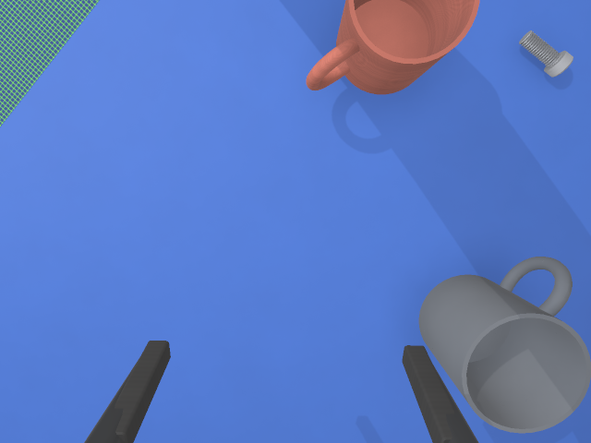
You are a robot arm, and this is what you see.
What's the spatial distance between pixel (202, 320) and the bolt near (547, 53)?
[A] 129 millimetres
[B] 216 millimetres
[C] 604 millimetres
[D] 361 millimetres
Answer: D
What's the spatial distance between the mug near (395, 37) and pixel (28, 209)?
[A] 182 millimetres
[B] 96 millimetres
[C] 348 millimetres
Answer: C
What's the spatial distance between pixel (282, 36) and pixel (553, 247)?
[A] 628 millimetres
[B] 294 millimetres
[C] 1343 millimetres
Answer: B
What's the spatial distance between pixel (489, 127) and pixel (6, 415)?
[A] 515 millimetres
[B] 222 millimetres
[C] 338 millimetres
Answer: A
